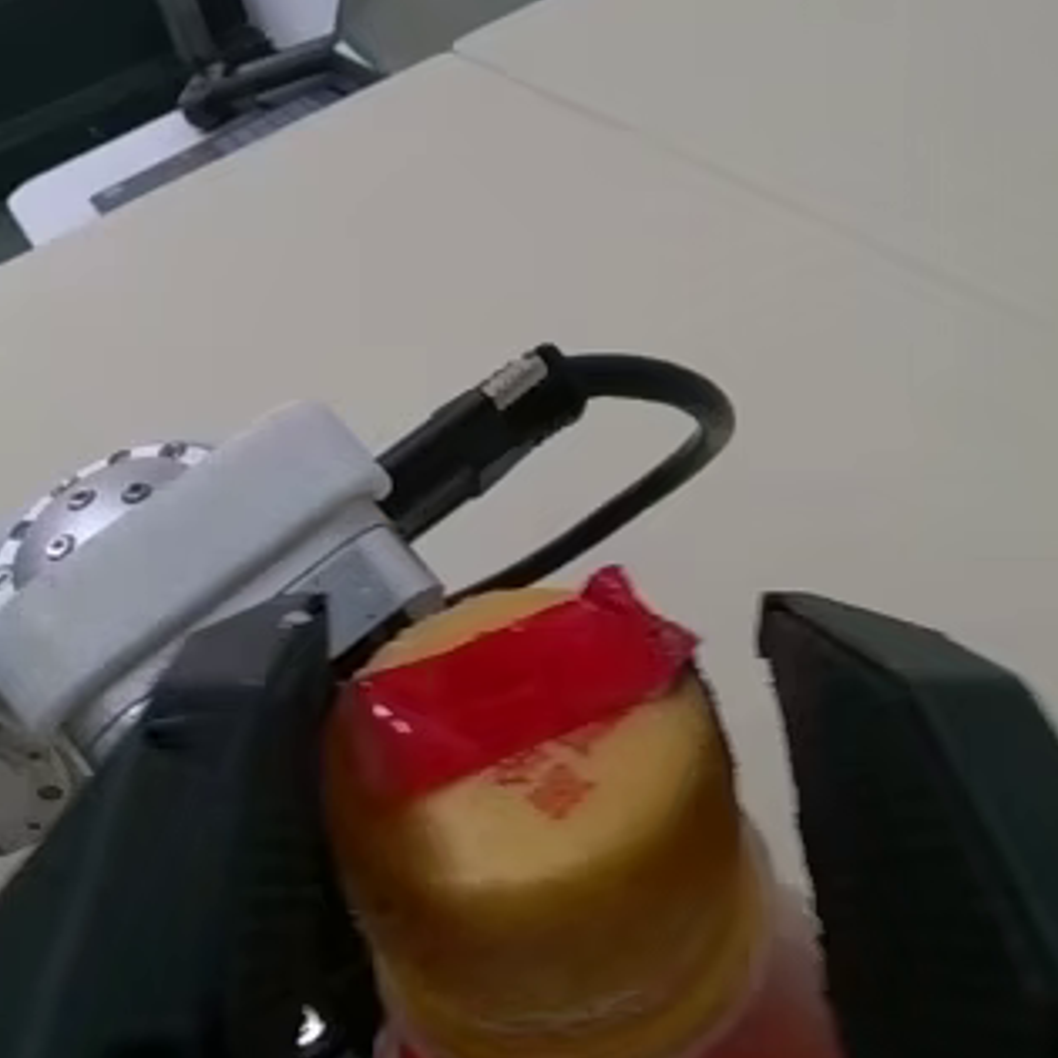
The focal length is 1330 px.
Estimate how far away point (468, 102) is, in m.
0.68
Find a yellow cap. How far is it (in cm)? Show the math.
Pixel: (555, 942)
Endpoints: (366, 929), (756, 859)
Size in the image = √((756 - 366)² + (929 - 859)²) = 396 px
Actual size ≈ 2.7 cm
Distance from the camera = focal length × actual size / size in the image = 1330 × 2.7 / 396 = 9.1 cm
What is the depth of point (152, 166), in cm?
110.7
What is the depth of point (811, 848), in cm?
9.2
